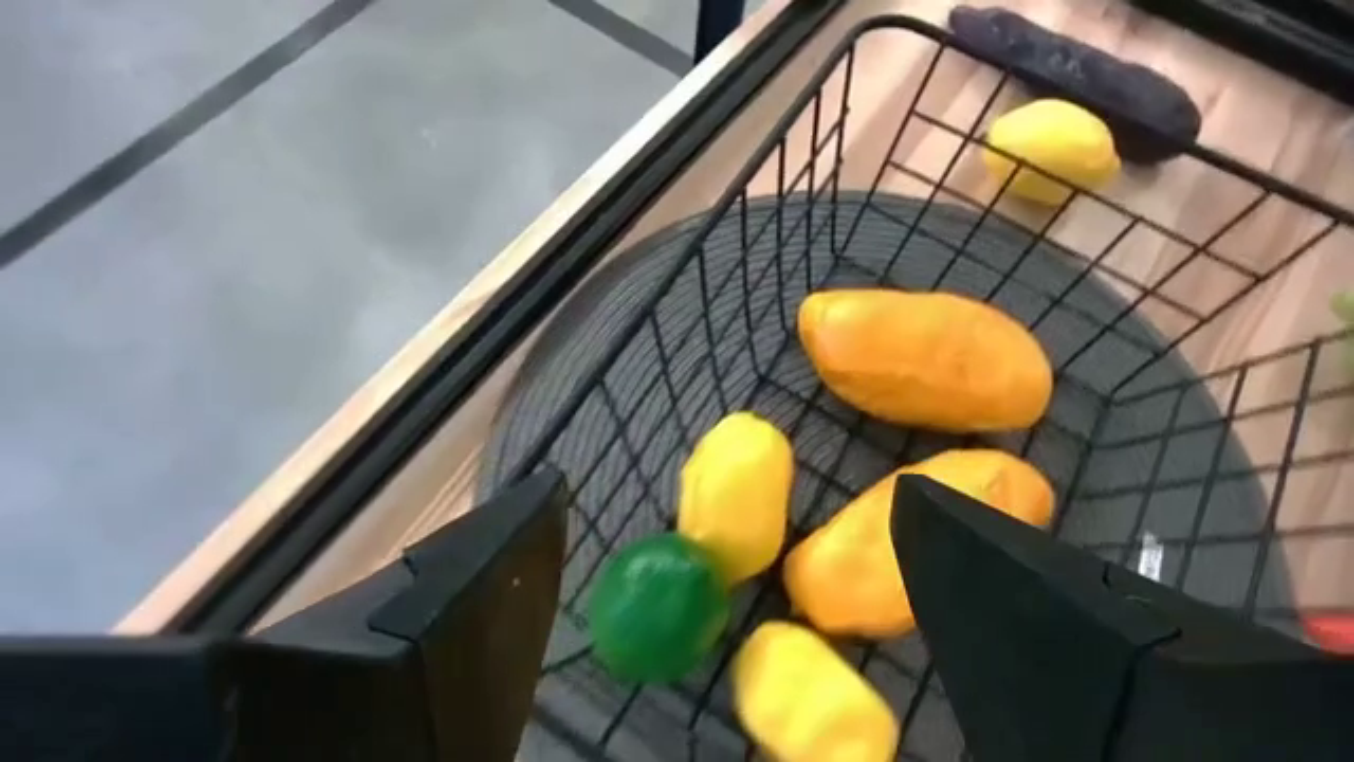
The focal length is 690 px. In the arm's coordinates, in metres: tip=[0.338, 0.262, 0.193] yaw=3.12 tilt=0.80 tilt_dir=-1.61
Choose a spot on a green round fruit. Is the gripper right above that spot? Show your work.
Green round fruit: pixel (659, 606)
Going straight down, the gripper lands at: (702, 622)
Error right in the picture ≈ -0.015 m
Error up in the picture ≈ 0.005 m
Picture right, in the arm's axes = (cos(yaw), sin(yaw)) = (cos(3.12), sin(3.12)) = (-1.000, 0.022)
Picture up, in the arm's axes = (-sin(yaw), cos(yaw)) = (-0.022, -1.000)
Move = error right × picture right + error up × picture up = -0.015 × (-1.000, 0.022) + 0.005 × (-0.022, -1.000) = (0.015, -0.005) m
Target = tip + move = (0.338, 0.262) + (0.015, -0.005) = (0.353, 0.257) m
Distance to move = √(0.015² + (-0.005)²) = 0.016 m
Lined up (within 0.02 m)? 0.016 < 0.02, so yes
